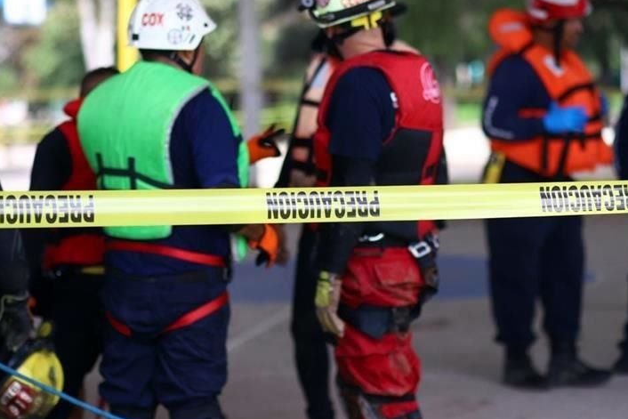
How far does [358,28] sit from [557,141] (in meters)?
4.38

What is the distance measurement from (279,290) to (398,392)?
11960mm

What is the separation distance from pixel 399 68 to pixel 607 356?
690 cm

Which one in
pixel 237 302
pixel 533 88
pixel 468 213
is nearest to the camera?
pixel 468 213

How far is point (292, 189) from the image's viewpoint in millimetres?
9852

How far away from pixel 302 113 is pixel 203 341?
3.19 metres

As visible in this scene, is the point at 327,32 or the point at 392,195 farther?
the point at 327,32

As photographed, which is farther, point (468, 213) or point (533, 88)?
point (533, 88)

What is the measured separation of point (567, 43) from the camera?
1594 cm

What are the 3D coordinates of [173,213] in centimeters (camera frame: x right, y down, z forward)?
(-42, 1, 942)

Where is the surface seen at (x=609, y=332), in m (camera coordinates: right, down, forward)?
(1.78, 0.74, 19.09)

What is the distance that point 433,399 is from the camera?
1568 cm

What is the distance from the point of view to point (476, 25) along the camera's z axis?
67.2 metres

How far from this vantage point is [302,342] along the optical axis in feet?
44.5

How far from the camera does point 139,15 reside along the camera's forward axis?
1093 centimetres

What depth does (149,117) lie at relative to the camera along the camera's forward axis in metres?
10.4

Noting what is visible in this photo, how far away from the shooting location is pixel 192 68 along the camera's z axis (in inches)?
431

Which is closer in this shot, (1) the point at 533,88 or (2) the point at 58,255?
(2) the point at 58,255

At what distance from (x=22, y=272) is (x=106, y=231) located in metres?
0.77

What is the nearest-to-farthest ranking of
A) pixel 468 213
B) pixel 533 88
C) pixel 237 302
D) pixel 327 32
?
pixel 468 213 < pixel 327 32 < pixel 533 88 < pixel 237 302

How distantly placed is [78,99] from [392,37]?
1.41 meters

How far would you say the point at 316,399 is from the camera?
1360cm

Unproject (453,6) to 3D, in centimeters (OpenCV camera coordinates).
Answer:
(247, -360, 5631)
